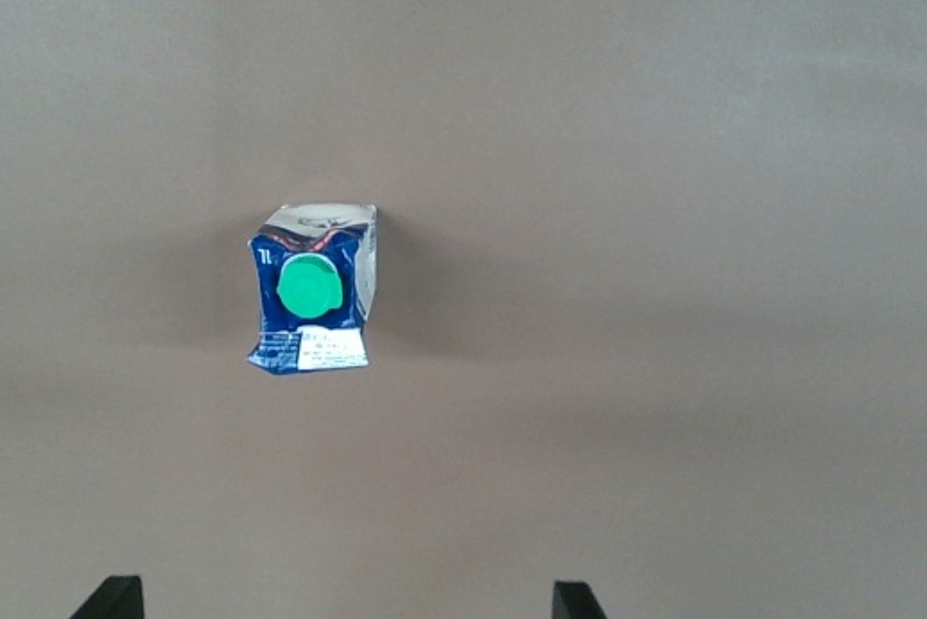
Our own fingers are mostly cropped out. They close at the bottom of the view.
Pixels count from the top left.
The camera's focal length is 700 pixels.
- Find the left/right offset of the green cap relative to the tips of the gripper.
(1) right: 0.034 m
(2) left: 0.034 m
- (2) left: 0.034 m
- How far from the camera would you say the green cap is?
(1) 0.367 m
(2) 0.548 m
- (1) 0.367 m
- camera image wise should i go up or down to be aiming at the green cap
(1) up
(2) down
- (1) up
